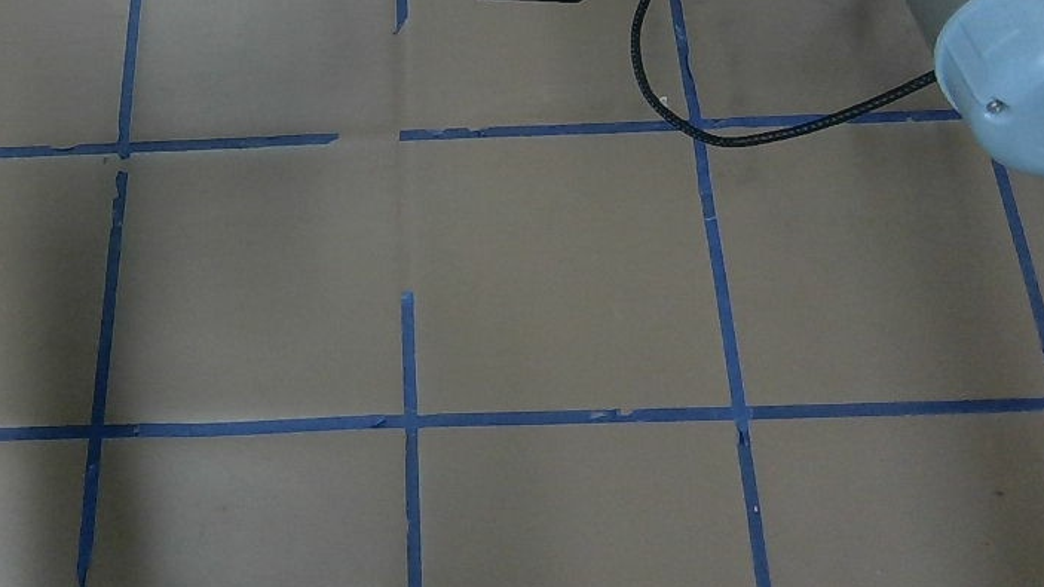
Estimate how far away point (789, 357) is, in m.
0.793
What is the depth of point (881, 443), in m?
0.764
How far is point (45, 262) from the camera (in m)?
0.856
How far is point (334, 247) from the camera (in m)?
0.845
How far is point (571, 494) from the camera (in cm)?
76.0
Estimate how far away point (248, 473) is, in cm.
77.6
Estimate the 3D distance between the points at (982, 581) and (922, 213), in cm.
27.3
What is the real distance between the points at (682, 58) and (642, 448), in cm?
33.6
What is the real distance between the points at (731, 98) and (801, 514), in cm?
33.4
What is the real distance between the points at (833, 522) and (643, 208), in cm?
26.5
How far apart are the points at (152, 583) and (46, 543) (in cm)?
8.6
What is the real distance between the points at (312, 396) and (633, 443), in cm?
24.3
